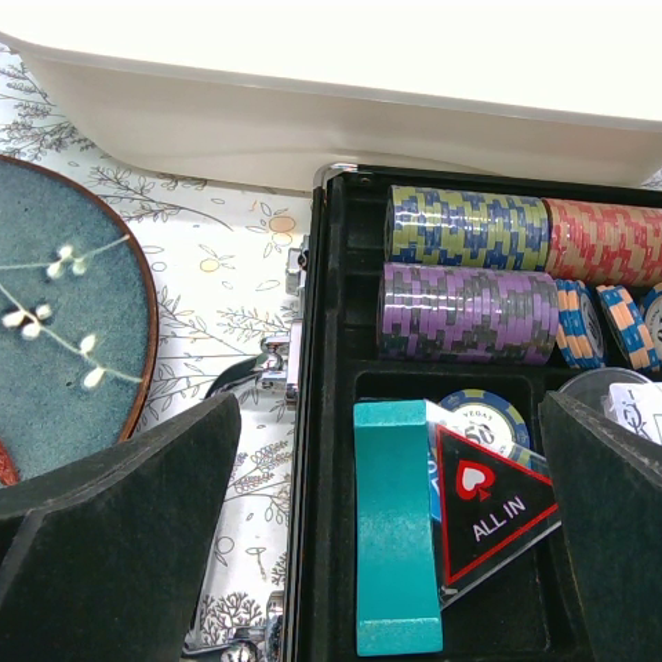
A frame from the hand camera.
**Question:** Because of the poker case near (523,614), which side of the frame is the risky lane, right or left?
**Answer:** right

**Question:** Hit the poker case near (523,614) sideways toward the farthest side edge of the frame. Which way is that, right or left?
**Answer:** left

